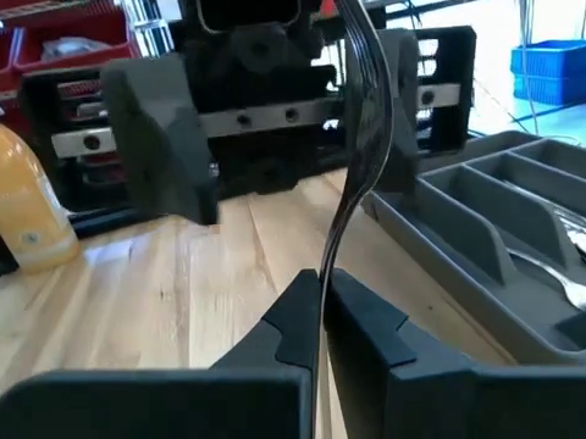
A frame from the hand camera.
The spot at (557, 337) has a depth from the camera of 276 mm.
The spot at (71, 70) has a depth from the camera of 141 mm.
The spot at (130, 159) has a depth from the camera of 144 mm.
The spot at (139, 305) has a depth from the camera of 413 mm.
